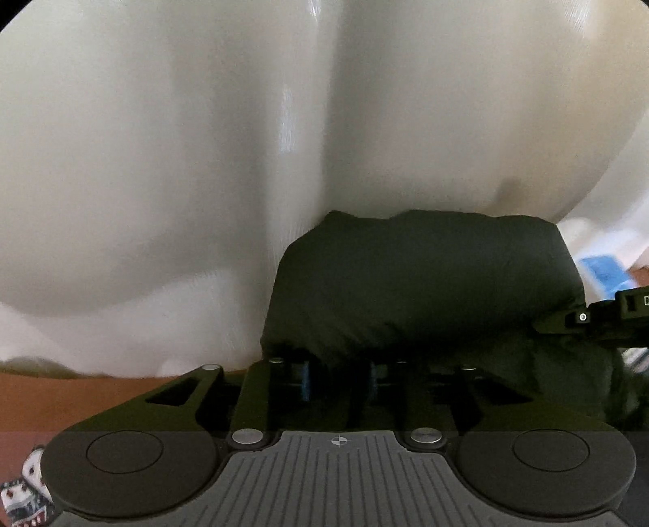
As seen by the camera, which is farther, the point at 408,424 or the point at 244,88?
the point at 244,88

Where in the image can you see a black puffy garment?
(422, 284)

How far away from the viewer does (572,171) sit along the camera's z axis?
0.186 metres

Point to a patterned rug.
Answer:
(20, 495)

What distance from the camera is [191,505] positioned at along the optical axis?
0.120 feet

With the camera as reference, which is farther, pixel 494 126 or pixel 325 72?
pixel 494 126

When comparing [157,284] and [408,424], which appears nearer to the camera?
[408,424]

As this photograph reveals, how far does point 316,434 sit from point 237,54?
127 millimetres

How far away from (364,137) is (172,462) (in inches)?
5.66

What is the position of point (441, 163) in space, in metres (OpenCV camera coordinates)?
(0.060, -0.065, 0.156)

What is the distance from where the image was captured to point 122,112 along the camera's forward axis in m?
0.087

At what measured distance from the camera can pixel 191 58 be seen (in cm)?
8.1

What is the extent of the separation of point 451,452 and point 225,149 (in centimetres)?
13.6

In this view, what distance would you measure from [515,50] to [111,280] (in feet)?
0.892

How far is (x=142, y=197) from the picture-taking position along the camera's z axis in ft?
0.400

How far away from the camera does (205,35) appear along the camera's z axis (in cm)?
7.6

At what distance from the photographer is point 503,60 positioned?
107 mm

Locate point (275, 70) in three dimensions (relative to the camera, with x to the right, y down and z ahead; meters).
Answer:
(-0.024, -0.082, 0.096)

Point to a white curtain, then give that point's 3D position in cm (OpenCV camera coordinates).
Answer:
[243, 142], at (-4.1, -5.9, 11.8)

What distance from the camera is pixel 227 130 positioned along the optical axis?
0.365ft
